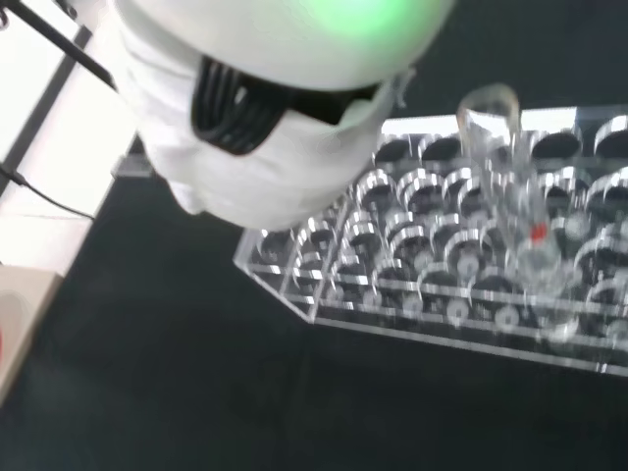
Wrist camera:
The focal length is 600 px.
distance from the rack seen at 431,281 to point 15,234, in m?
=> 2.111 meters
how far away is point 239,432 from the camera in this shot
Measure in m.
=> 0.326 meters
